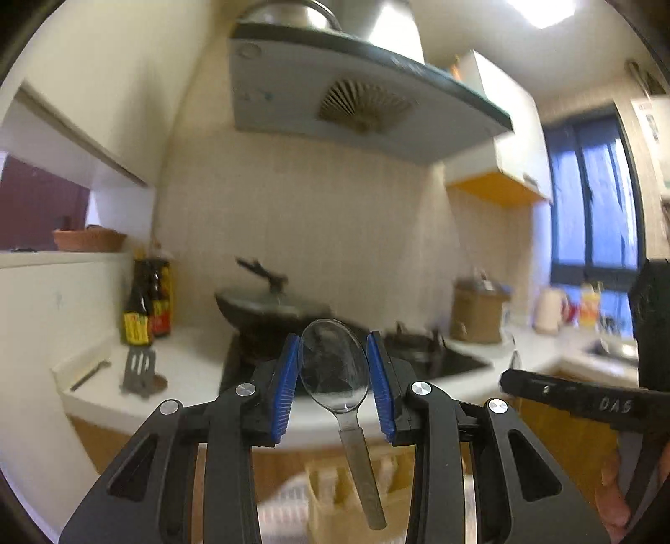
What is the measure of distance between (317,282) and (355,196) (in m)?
0.378

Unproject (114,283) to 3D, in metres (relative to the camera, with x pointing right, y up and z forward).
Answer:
(-0.612, -0.014, 0.521)

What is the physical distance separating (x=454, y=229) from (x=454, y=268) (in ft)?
0.626

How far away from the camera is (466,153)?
37.87 inches

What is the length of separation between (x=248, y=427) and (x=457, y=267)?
1.287 meters

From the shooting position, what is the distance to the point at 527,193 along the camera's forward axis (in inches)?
37.39

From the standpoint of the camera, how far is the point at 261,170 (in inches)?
34.75

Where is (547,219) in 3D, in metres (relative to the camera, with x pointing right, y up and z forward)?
(1.320, 0.367, 1.159)

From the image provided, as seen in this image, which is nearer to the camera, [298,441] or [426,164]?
[298,441]

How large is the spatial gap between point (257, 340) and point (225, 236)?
0.422 metres

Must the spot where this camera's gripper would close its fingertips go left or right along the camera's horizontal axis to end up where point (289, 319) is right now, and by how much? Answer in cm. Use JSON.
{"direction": "left", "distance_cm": 9.5}

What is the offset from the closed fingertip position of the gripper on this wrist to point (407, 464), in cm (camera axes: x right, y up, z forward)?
(10.0, -22.1, 14.5)

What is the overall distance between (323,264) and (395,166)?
54.0 cm

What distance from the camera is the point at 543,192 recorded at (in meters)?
0.913

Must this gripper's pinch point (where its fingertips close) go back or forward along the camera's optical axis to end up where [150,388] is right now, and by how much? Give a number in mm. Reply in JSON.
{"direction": "forward", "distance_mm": 229}

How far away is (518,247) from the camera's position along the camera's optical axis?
1.214 metres

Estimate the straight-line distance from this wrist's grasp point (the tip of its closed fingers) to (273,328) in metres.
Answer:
0.464

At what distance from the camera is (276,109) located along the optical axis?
737mm

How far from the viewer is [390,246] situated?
105.9 centimetres

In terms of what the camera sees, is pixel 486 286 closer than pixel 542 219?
Yes

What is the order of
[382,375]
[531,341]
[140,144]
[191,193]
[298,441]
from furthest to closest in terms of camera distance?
1. [531,341]
2. [191,193]
3. [140,144]
4. [298,441]
5. [382,375]

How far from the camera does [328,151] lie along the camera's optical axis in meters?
0.951

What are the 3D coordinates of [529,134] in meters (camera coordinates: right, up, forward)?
(0.996, 0.738, 0.877)

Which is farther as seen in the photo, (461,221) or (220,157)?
(461,221)

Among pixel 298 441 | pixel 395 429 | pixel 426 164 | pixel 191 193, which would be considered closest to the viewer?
pixel 395 429

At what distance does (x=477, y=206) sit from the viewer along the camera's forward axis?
120.1cm

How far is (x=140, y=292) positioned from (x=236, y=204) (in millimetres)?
473
